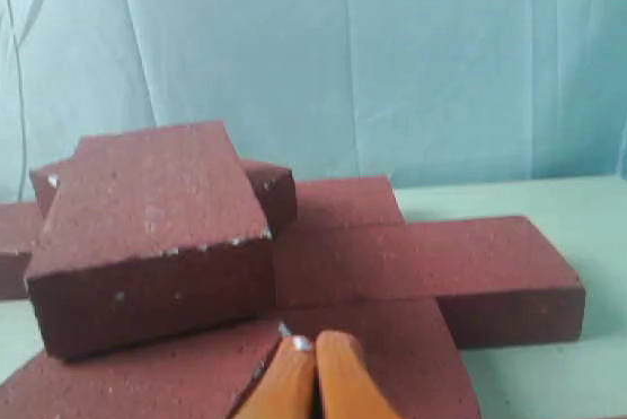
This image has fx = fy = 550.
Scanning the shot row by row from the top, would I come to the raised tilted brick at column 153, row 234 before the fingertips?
Yes.
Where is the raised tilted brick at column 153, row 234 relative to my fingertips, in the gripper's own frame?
It's 8.6 centimetres left, 3.5 centimetres down and 17.7 centimetres forward.
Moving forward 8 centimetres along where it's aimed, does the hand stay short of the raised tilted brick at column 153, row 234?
yes
